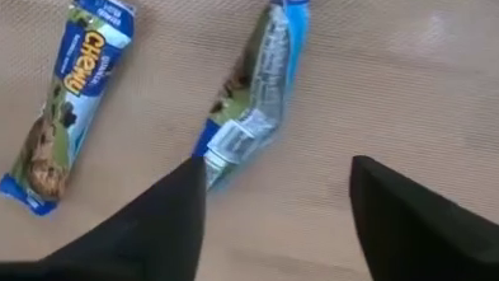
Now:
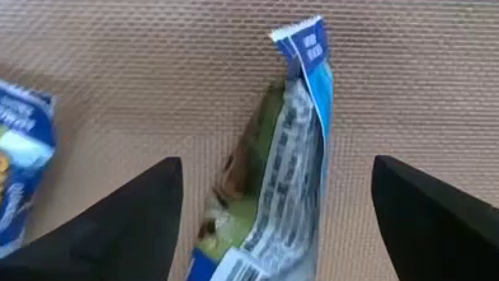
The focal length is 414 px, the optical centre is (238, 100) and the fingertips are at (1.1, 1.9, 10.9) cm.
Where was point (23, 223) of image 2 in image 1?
[105, 84]
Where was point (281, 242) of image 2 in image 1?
[262, 117]
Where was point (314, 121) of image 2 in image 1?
[286, 33]
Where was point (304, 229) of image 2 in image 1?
[277, 109]
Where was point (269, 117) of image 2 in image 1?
[261, 28]
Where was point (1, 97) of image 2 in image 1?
[104, 3]
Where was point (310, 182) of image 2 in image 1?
[282, 75]
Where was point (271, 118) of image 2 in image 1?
[262, 28]
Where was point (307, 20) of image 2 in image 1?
out of view
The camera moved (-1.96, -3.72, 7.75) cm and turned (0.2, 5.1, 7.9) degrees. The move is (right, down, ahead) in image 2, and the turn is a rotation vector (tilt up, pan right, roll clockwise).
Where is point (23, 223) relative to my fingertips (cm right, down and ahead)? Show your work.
In image 1: (105, 84)
Lens distortion: small
Corrected for the turn = (105, 84) rotated by (-0.2, -5.1, -7.9) degrees = (62, 107)
Shift in y = 107 - 223 = -116 px
Pixels from centre = 107 - 100 = 7 px
Depth = (focal length * move down - pixels from centre * move ahead) / shift = (414 * (-3.72) - 7 * 7.75) / (-116) = (-1540.08 - 54.25) / (-116) = -1594.33 / (-116) = 13.7 cm
Right of the camera = (x - centre x) * depth / focal length = (23 - 238) * 13.7 / 414 = -7.1 cm
Down from the camera = (y - centre y) * depth / focal length = (223 - 100) * 13.7 / 414 = 4.1 cm
From the fingertips = (right, down, depth) - fingertips = (-7.1, 4.1, 13.7) - (1.1, 1.9, 10.9) = (-8.2, 2.2, 2.8) cm
Between the fingers? no
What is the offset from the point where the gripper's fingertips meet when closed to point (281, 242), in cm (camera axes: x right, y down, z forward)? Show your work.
In image 1: (262, 117)
Lens distortion: small
Corrected for the turn = (262, 117) rotated by (-0.2, -5.1, -7.9) degrees = (227, 117)
Shift in y = 117 - 242 = -125 px
Pixels from centre = 117 - 100 = 17 px
Depth = (focal length * move down - pixels from centre * move ahead) / shift = (414 * (-3.72) - 17 * 7.75) / (-125) = (-1540.08 - 131.75) / (-125) = -1671.83 / (-125) = 13.4 cm
Right of the camera = (x - centre x) * depth / focal length = (281 - 238) * 13.4 / 414 = 1.4 cm
Down from the camera = (y - centre y) * depth / focal length = (242 - 100) * 13.4 / 414 = 4.6 cm
From the fingertips = (right, down, depth) - fingertips = (1.4, 4.6, 13.4) - (1.1, 1.9, 10.9) = (0.3, 2.7, 2.5) cm
Between the fingers? no
